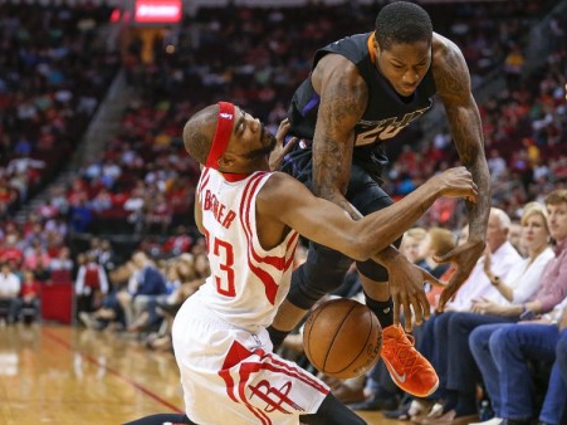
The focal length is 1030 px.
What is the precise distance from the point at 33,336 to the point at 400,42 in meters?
13.9

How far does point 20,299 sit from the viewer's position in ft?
68.4

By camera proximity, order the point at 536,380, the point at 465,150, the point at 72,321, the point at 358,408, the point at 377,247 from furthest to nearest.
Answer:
the point at 72,321 → the point at 358,408 → the point at 536,380 → the point at 465,150 → the point at 377,247

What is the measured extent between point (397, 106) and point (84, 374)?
7.16 meters

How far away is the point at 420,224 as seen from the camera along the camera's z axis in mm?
15537

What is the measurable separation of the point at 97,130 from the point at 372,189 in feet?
83.9

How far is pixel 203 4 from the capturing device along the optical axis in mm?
33862

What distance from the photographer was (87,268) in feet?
65.9

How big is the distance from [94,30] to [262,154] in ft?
98.9

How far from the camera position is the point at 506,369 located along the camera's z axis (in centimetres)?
681

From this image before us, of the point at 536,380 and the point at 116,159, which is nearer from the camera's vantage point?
the point at 536,380

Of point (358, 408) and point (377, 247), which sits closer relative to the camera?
point (377, 247)

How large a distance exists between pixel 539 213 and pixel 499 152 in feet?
47.4

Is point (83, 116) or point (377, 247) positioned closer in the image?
point (377, 247)

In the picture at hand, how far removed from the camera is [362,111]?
4.58 meters

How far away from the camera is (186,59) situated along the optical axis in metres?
32.3

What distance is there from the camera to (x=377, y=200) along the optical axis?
16.3 ft

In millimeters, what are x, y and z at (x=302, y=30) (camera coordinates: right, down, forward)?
(598, -5754, 32746)

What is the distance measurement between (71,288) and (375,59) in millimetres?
17142

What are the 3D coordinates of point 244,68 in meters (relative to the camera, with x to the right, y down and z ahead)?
(-1.19, -4.39, 31.54)

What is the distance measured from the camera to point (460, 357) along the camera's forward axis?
7481mm

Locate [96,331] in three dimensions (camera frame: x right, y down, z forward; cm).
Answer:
(-344, 218, 1911)

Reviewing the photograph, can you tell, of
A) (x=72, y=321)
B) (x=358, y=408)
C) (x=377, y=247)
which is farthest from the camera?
(x=72, y=321)
